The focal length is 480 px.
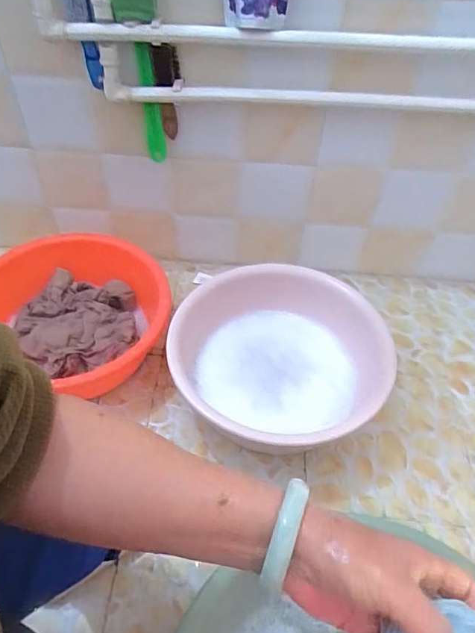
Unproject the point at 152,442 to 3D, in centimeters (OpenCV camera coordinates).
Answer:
(-6.1, 9.0, 33.8)

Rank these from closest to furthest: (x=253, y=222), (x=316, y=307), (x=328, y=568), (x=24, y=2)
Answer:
(x=328, y=568)
(x=24, y=2)
(x=316, y=307)
(x=253, y=222)

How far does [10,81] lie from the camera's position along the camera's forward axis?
922mm

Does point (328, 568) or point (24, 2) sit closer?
point (328, 568)

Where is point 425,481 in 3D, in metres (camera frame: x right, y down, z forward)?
(0.334, 0.293, 0.865)

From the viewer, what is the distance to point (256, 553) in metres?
0.312

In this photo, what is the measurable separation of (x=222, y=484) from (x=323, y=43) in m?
0.755

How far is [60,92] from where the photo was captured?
0.927 m

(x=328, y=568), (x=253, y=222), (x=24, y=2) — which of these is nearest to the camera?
(x=328, y=568)

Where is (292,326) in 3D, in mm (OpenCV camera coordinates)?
(115, 21, 1017)

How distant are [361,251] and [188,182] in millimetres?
446

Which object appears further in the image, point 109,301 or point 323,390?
point 109,301

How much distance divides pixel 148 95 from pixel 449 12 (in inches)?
20.01

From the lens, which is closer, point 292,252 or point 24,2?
point 24,2

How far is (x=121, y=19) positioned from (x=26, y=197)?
0.478 m

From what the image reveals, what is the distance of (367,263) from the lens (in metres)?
1.193

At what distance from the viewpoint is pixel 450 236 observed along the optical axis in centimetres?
111.0

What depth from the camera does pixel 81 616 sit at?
70.3cm

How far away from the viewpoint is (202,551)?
1.052 feet

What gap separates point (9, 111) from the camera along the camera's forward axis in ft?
3.145

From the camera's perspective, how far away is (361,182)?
1026 mm

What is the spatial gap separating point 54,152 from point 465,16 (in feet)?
2.598

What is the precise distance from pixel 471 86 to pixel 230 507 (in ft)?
2.698
